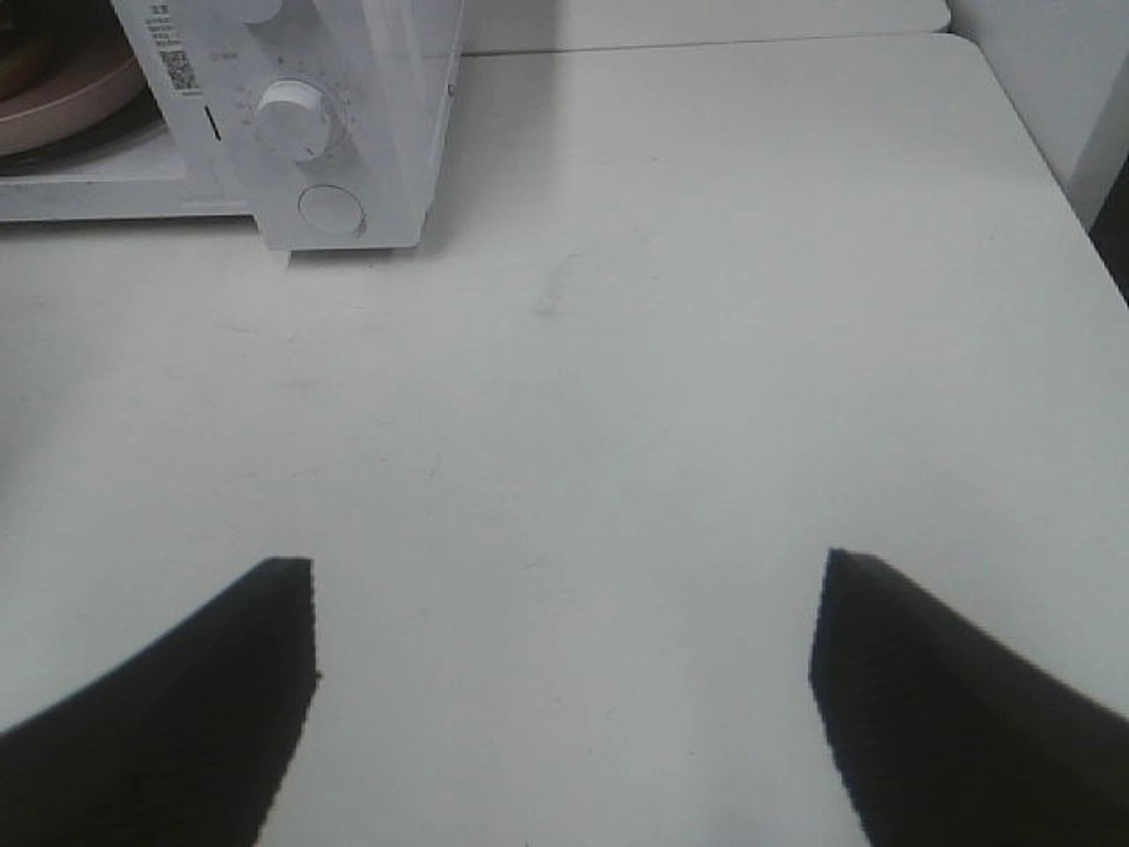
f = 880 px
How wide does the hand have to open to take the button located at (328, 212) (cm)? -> 3.6 cm
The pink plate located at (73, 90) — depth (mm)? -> 568 mm
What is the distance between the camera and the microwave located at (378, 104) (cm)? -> 44.9 cm
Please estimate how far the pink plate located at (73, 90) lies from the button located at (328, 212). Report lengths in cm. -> 21.2 cm
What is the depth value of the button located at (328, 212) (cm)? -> 50.2 cm
